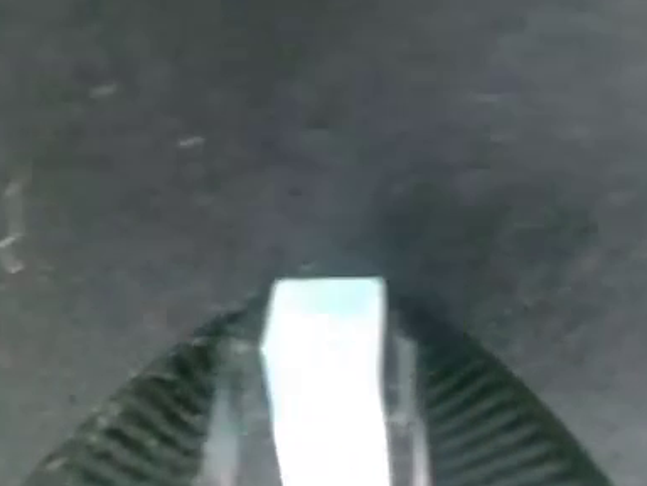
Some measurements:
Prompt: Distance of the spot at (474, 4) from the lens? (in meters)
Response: 0.091 m

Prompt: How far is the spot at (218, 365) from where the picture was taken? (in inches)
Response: 4.4 in

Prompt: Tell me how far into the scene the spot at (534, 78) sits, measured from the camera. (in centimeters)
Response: 9.5 cm

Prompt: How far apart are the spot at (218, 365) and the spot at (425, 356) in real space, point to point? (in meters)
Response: 0.030 m

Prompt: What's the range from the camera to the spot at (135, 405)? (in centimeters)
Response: 10.3 cm

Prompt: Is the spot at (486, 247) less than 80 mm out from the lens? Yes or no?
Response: No

